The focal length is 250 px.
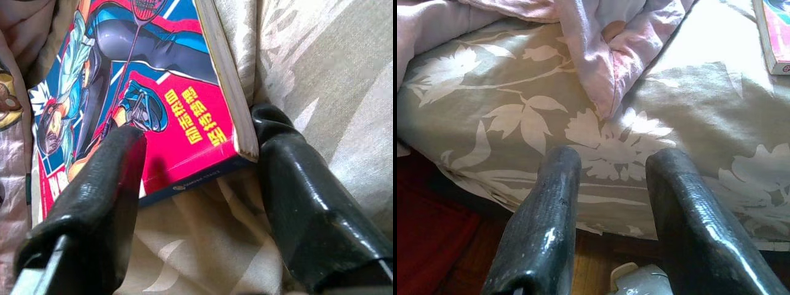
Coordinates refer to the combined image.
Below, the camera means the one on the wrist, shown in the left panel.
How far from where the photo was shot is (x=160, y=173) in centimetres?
10.5

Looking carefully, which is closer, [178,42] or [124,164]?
[124,164]

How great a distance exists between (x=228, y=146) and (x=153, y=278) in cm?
9.1

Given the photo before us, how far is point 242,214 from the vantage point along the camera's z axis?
106 mm

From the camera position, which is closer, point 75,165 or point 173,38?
point 173,38

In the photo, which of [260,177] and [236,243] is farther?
[236,243]

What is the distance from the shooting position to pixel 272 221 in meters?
0.078

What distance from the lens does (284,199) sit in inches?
2.78

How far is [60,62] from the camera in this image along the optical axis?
0.741 ft

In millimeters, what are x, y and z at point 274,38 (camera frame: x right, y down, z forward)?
(34, -45, 102)

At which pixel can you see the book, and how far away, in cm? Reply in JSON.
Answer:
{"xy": [154, 73], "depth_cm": 12.1}

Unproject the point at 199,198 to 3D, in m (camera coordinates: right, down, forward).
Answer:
(0.003, 0.025, 0.113)

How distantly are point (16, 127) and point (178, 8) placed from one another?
0.275 m

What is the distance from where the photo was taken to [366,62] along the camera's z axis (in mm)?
78

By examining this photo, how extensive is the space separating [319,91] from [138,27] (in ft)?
0.332

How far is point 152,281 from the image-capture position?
0.428 ft

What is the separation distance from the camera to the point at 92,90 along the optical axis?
0.557ft
